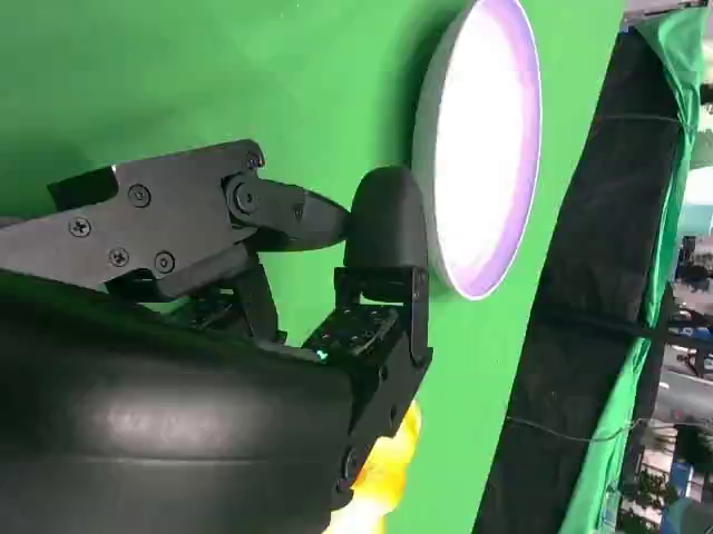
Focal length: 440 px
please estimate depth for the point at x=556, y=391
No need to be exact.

The depth is 0.99 m.

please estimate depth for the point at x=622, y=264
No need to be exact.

The depth is 0.98 m.

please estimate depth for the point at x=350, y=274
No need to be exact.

The depth is 0.13 m.

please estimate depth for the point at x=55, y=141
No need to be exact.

The depth is 0.12 m.

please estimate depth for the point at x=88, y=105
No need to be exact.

The depth is 0.12 m.

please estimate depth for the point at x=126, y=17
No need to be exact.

The depth is 0.12 m.

